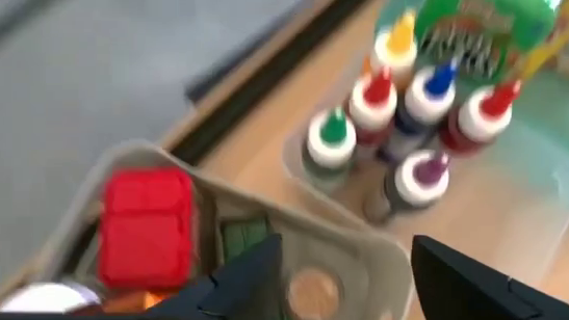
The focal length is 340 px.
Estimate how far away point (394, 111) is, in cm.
20.4
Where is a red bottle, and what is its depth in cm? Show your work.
Position in the image: (476, 121)
Edges: (445, 147), (519, 87)
Size in pixels = √((519 − 445)² + (147 − 87)²) = 95 px
Real size ≈ 5.8 cm
Depth = focal length × real size ÷ size in pixels = 340 × 5.8 ÷ 95 = 20.8 cm
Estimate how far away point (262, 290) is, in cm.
8.1
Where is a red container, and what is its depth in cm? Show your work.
Position in the image: (147, 227)
Edges: (147, 169), (147, 288)
Size in pixels = 288 − 169 = 119 px
Real size ≈ 6.5 cm
Depth = focal length × real size ÷ size in pixels = 340 × 6.5 ÷ 119 = 18.6 cm
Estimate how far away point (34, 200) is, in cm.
96.4
